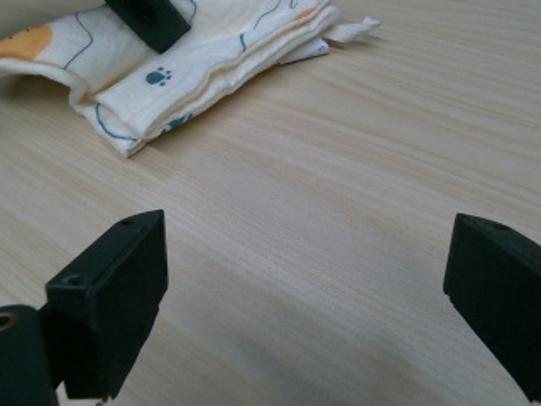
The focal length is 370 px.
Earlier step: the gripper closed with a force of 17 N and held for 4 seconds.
Q: Depth estimate for the point at <315, 383>, please. Reply in plain English.
A: Roughly 0.117 m from the viewpoint.
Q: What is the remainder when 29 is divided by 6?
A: The remainder is 5.
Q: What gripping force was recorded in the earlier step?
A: 17 N
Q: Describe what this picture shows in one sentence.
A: A cream cloth with a paw print and blue lines lies folded on a light wood-grain surface, with a black object over it and black gripper jaws in the foreground.
Q: Give me the range from the camera to the cloth @ <191, 51>. Reply in plain English.
A: Looks like 0.199 m.
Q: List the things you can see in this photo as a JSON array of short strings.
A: ["patterned cloth", "light wood-grain surface", "black gripper jaws", "black object on the cloth"]
Q: Determine whether the point at <376, 170> is positioned at a distance of less than 0.2 m from the camera.
A: yep
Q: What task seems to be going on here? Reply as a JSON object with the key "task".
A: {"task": "handling or folding a cloth"}
